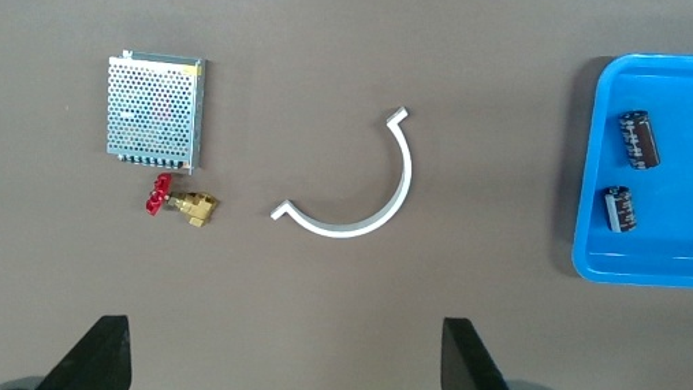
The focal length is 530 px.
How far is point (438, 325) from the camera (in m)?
0.668
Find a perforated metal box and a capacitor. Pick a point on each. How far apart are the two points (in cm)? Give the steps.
Perforated metal box: at (155, 89), depth ≈ 58.7 cm
Capacitor: at (634, 123), depth ≈ 57.9 cm
Gap across the image ≈ 53.1 cm
Depth gap = 58.7 - 57.9 = 0.8 cm
Straight-line distance = √(gap across the image² + depth gap²) = √(53.1² + 0.8²) = 53.1 cm
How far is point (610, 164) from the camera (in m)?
0.613
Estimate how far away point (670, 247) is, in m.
0.632
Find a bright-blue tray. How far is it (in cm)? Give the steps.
Pixel: (689, 240)
Opposite edges: (661, 285), (669, 56)
Size in pixels = √((669 - 661)² + (285 - 56)²) = 229 px
Real size ≈ 26.4 cm
Distance = focal length · real size / size in pixels = 530 · 26.4 / 229 = 61.1 cm
